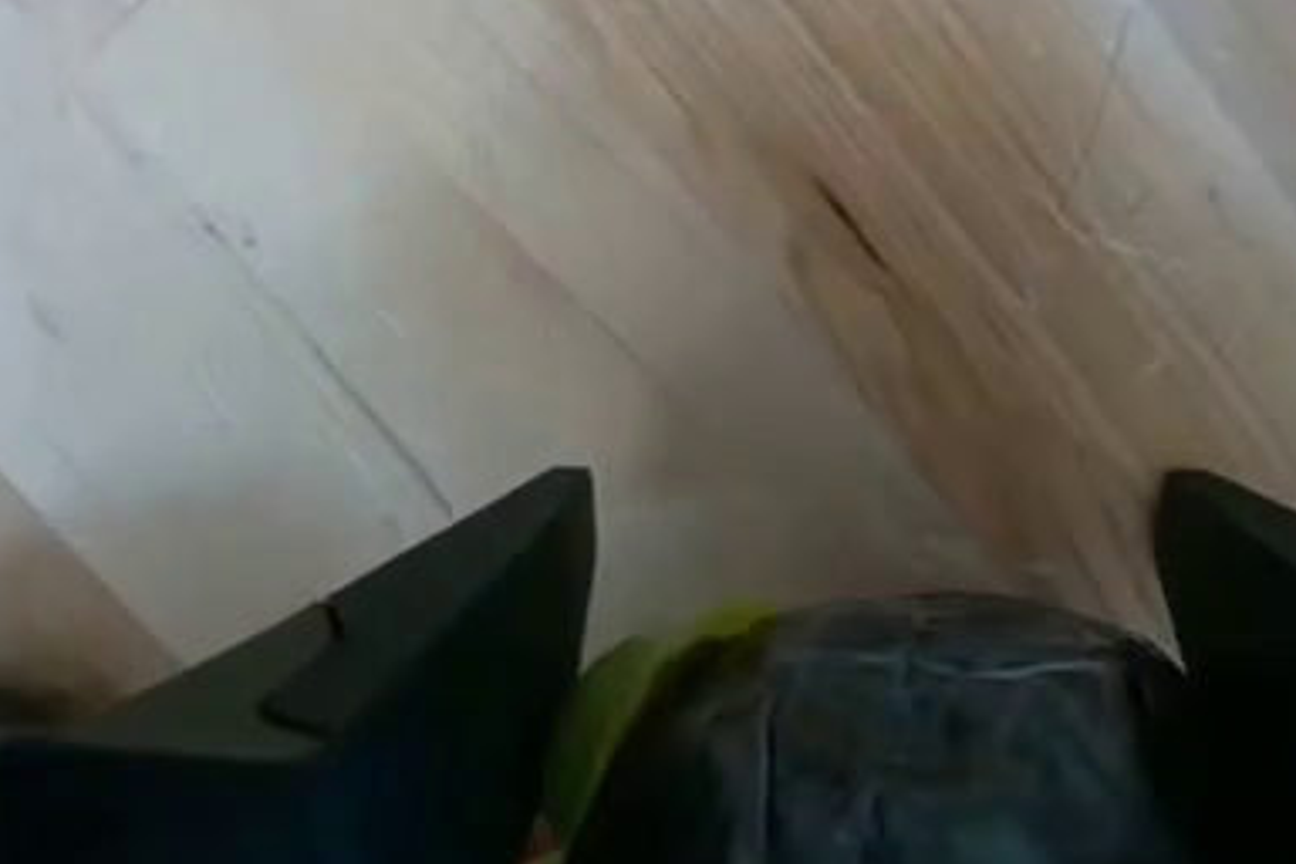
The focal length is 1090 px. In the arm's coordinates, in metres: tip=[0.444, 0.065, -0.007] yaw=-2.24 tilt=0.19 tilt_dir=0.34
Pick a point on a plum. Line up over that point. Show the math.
Plum: at (879, 764)
Where the gripper would land: (887, 509)
Gap right in the image ≈ 0.001 m
Gap up in the image ≈ 0.000 m
Image right, in the arm's axes = (cos(yaw), sin(yaw)) = (cos(-2.24), sin(-2.24)) = (-0.620, -0.784)
Image up, in the arm's axes = (-sin(yaw), cos(yaw)) = (0.784, -0.620)
Move = gap right · image right + gap up · image up = 0.001 · (-0.620, -0.784) + 0.000 · (0.784, -0.620) = (-0.001, -0.001) m
Target = tip + move = (0.444, 0.065) + (-0.001, -0.001) = (0.443, 0.064) m
Distance to move = √((-0.001)² + (-0.001)²) = 0.001 m
Lined up before moving (within 0.02 m)? 0.001 < 0.02, so yes
